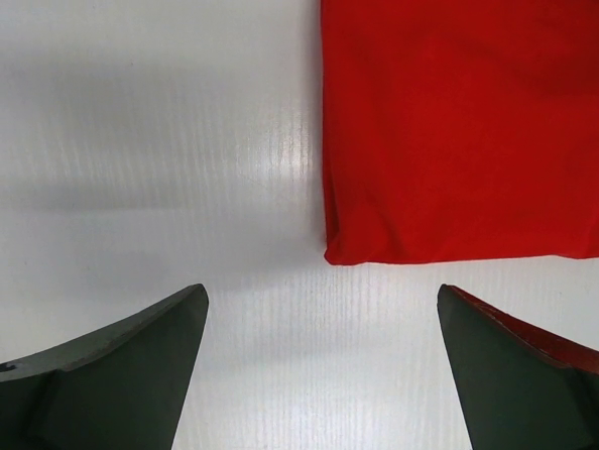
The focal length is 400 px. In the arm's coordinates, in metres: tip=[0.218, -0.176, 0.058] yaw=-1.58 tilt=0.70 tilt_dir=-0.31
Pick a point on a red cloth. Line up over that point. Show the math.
Red cloth: at (485, 126)
Where the gripper would land: (292, 257)
Offset right in the image ≈ 0.095 m
Offset up in the image ≈ 0.064 m
Image right, in the arm's axes = (cos(yaw), sin(yaw)) = (cos(-1.58), sin(-1.58)) = (-0.009, -1.000)
Image up, in the arm's axes = (-sin(yaw), cos(yaw)) = (1.000, -0.009)
Move = offset right · image right + offset up · image up = 0.095 · (-0.009, -1.000) + 0.064 · (1.000, -0.009) = (0.063, -0.096) m
Target = tip + move = (0.218, -0.176) + (0.063, -0.096) = (0.281, -0.272) m
Distance to move = √(0.063² + (-0.096)²) = 0.115 m
Lined up before the move (within 0.02 m)? 0.115 ≥ 0.02, so no
